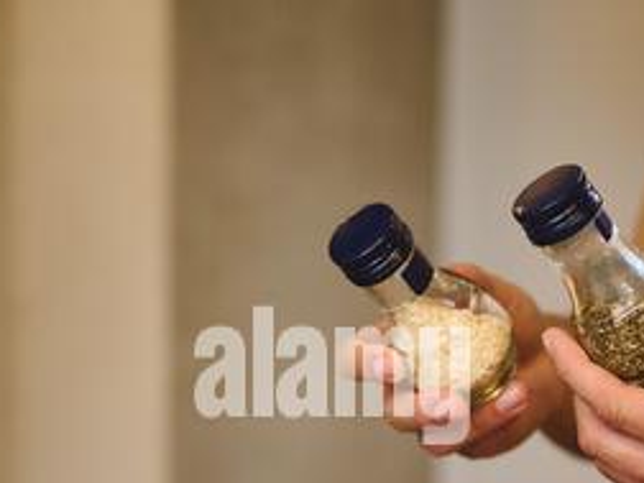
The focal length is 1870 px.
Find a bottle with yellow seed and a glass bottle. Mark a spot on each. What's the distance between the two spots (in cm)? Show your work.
Bottle with yellow seed: pixel (428, 307), depth ≈ 84.7 cm
Glass bottle: pixel (612, 284), depth ≈ 81.2 cm
Gap across the image ≈ 7.9 cm
Depth gap = 84.7 - 81.2 = 3.5 cm
Straight-line distance = √(gap across the image² + depth gap²) = √(7.9² + 3.5²) = 8.6 cm
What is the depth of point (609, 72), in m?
1.341
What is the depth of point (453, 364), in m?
0.855
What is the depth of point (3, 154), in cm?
138.9
